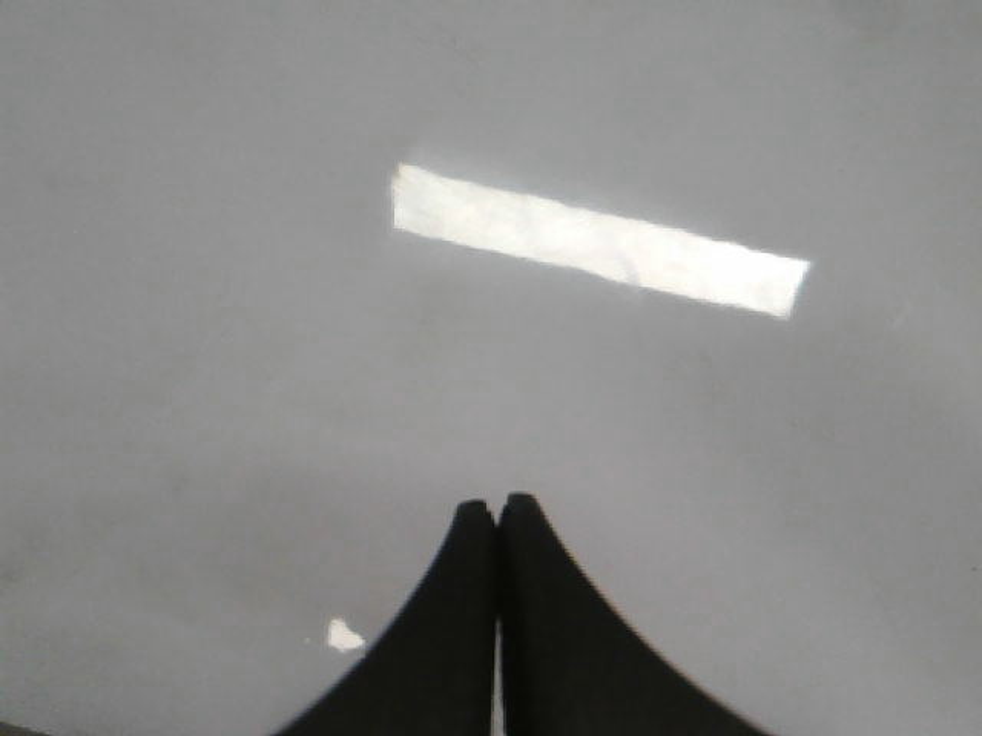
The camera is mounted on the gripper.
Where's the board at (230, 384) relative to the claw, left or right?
left

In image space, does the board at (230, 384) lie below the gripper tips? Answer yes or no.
no

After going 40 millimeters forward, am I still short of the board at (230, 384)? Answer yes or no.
yes

